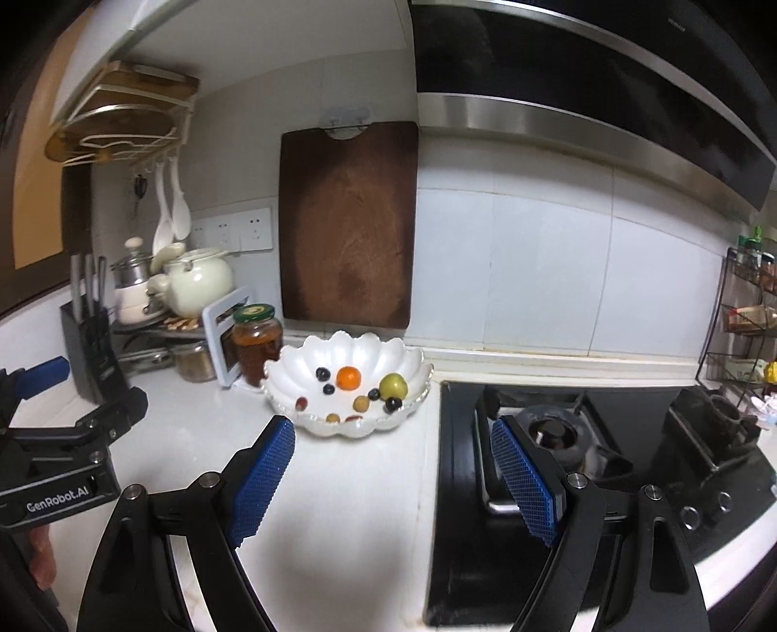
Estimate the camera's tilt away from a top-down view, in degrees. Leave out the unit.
70
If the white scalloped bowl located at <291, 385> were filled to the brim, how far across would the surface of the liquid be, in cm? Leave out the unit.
26.7
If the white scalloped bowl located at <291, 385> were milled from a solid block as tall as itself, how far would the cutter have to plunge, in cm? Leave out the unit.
5.9
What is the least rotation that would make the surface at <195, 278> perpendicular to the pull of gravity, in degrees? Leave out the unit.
78
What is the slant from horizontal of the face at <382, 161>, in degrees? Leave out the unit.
89
